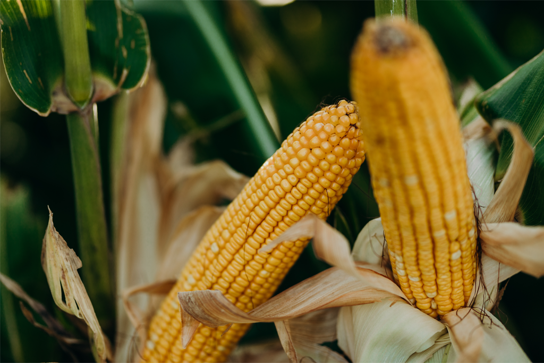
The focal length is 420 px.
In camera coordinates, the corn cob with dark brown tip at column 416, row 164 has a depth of 178mm.
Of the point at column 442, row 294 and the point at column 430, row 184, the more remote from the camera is the point at column 442, row 294.
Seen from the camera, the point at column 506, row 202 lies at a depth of 234mm.
